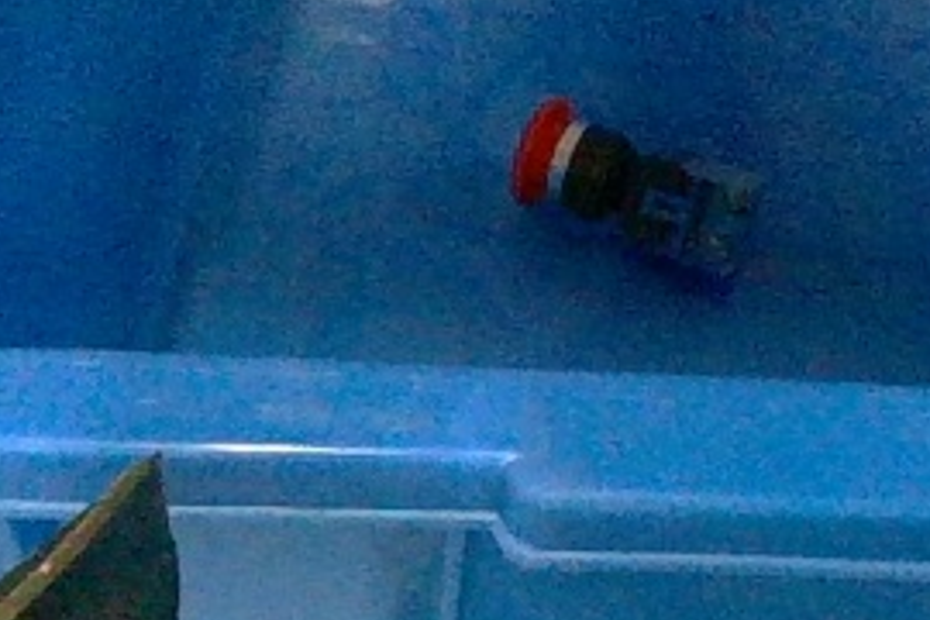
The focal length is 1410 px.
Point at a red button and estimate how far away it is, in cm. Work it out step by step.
Location: (635, 191)
Opposite edges: (517, 145), (746, 240)
Apparent size = √((746 − 517)² + (240 − 145)²) = 248 px
Physical size ≈ 7.9 cm
Distance = focal length × physical size / apparent size = 1410 × 7.9 / 248 = 44.9 cm
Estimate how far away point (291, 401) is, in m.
0.191
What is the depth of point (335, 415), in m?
0.191
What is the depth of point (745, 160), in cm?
51.3
